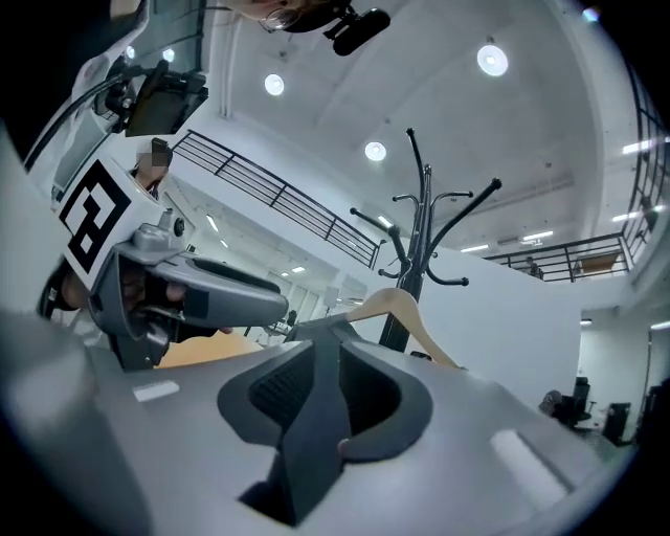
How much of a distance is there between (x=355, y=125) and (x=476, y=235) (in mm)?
5569

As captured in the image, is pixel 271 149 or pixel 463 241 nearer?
pixel 271 149

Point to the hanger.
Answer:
(403, 309)

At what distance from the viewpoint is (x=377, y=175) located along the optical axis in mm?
4272

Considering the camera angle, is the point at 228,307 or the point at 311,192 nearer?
the point at 228,307

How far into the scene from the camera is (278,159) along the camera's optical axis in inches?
141.48

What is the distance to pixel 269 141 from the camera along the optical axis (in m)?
3.499

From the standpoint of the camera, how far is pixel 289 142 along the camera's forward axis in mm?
3774

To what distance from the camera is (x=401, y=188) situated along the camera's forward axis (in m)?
4.459

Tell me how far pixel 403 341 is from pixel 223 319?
0.301 m

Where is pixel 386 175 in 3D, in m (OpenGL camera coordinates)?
(1.558, 2.663, -4.204)

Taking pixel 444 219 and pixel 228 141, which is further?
pixel 444 219

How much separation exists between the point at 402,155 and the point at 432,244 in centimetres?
468.9

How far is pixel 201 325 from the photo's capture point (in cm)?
8.2

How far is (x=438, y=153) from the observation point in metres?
3.204

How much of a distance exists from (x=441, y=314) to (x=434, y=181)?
12.905 ft

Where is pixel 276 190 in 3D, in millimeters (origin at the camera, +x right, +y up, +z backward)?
(-1404, 1837, -3539)

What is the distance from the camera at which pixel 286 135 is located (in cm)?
367.2
